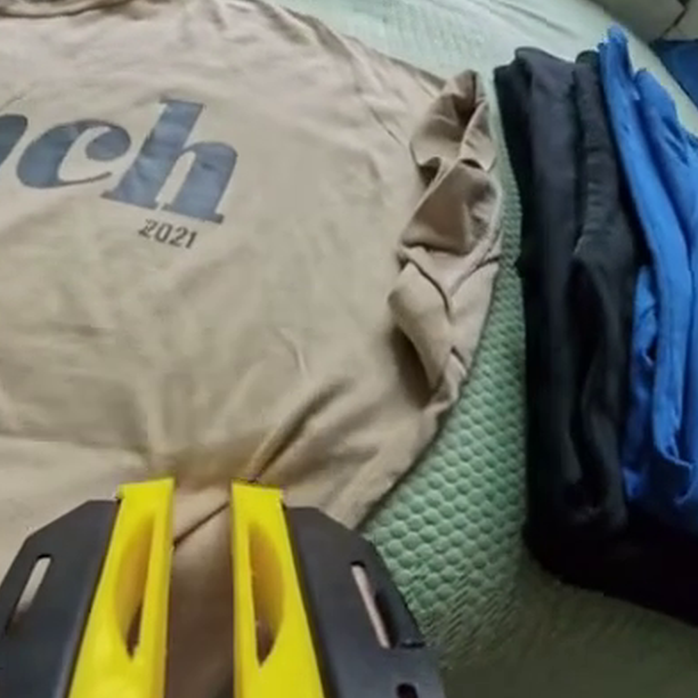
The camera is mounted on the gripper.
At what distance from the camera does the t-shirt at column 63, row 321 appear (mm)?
It's 165 mm away.

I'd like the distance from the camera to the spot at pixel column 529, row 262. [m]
I'd estimate 0.221 m.

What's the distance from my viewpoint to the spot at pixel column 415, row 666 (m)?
It's roughly 0.069 m from the lens.

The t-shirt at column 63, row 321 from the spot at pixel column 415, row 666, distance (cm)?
Somewhere around 16.3 cm.

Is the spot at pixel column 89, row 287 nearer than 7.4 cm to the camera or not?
no

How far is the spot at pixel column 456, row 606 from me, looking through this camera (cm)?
17.2 cm.

